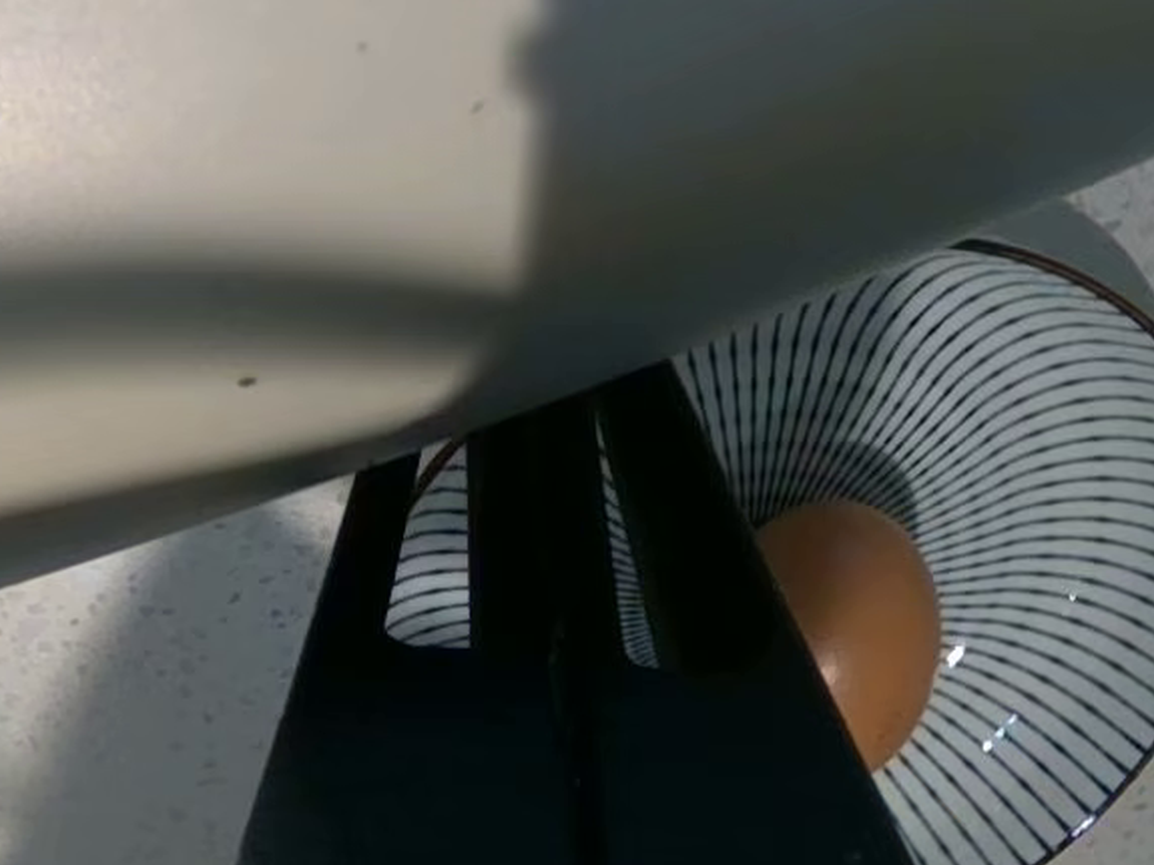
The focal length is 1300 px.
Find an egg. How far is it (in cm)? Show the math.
Position in the image: (837, 546)
Opposite edges: (816, 504), (920, 717)
Span in the image = √((920 − 816)² + (717 − 504)²) = 237 px
Real span ≈ 4.2 cm
Depth = focal length × real span / span in the image = 1300 × 4.2 / 237 = 23.0 cm
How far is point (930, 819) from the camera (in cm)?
28.7
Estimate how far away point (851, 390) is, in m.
0.248
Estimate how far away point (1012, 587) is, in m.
0.274
